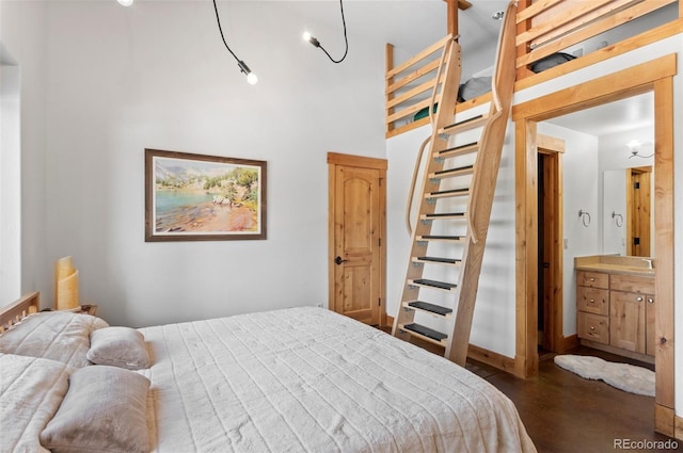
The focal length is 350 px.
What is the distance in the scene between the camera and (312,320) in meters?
2.45

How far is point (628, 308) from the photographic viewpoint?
132 inches

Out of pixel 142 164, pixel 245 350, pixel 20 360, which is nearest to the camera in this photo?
pixel 20 360

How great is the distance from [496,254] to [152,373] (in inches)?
108

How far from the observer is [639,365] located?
10.4 ft

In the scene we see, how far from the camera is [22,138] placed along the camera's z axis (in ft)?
7.06

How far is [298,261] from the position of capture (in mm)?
3785

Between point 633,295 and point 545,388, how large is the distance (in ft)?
4.76

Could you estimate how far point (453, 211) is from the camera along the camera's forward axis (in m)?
3.51

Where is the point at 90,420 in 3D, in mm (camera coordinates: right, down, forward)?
(-716, 554, 1010)

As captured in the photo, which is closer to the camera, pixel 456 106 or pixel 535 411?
pixel 535 411

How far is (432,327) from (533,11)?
3.00 metres

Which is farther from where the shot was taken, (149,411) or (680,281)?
(680,281)

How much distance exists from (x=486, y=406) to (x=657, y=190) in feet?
5.88

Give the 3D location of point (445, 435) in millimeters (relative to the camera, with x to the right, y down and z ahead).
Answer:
(361, 725, 1229)

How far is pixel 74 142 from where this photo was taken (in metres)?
2.76

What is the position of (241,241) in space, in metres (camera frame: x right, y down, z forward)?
(-0.97, 0.15, 3.44)

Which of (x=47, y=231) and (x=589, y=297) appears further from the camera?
(x=589, y=297)

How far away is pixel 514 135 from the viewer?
2957 mm

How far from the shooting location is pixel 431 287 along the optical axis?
9.30 feet

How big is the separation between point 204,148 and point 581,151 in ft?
12.9

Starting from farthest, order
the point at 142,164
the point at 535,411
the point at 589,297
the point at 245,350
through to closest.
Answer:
the point at 589,297
the point at 142,164
the point at 535,411
the point at 245,350

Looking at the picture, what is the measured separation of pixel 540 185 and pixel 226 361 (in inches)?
139
